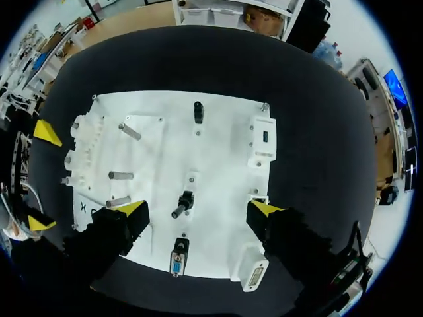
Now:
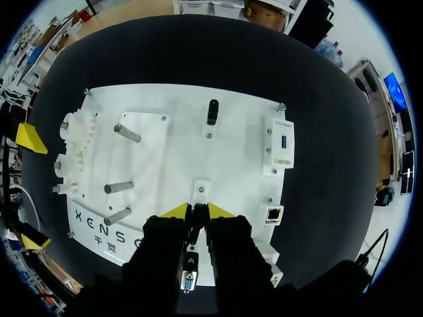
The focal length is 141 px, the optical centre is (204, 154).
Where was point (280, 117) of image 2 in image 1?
[264, 115]
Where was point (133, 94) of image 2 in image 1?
[135, 99]
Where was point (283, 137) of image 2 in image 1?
[265, 132]
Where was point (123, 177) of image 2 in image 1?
[125, 169]
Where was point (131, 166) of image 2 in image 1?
[133, 160]
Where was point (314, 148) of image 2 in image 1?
[302, 143]
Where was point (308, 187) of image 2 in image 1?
[298, 182]
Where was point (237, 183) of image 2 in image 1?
[224, 175]
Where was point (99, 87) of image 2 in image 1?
[105, 94]
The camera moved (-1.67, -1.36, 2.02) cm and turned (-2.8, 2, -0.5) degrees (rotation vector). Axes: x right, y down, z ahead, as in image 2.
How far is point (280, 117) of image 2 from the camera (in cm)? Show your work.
In image 1: (264, 115)
Lens distortion: too large to triangulate
Estimated depth ≈ 14.5 cm
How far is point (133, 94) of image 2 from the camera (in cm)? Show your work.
In image 1: (135, 99)
Lens distortion: too large to triangulate
Estimated depth ≈ 14.6 cm
